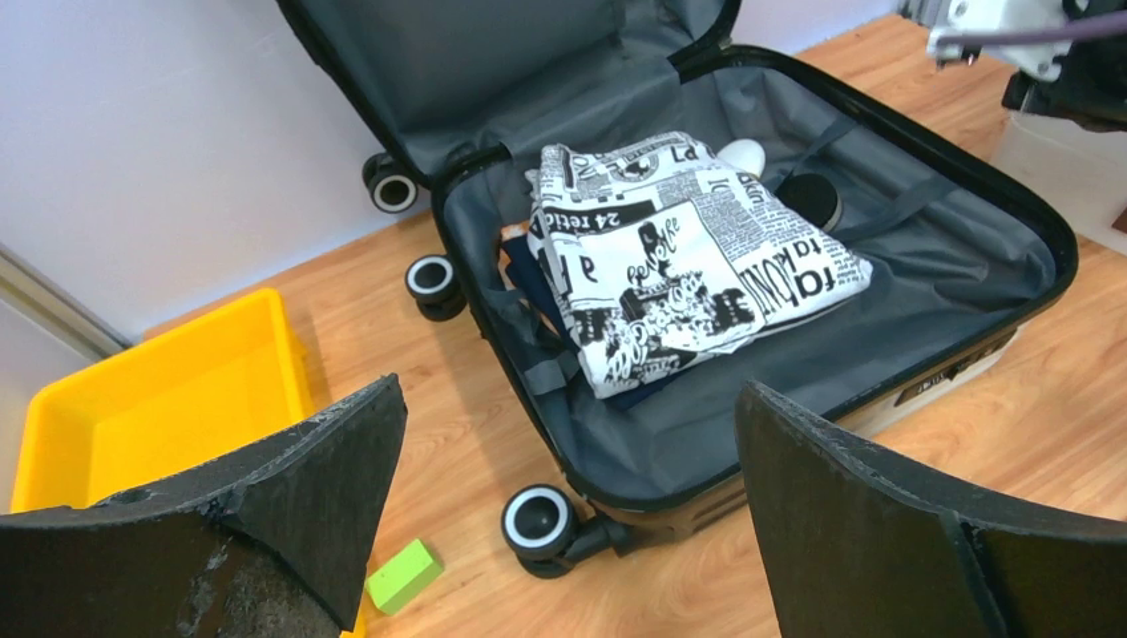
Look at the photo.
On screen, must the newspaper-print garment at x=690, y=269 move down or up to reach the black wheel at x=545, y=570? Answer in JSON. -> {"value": "down"}
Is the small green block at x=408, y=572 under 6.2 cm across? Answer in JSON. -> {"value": true}
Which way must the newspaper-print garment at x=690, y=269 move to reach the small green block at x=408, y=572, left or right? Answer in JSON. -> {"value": "left"}
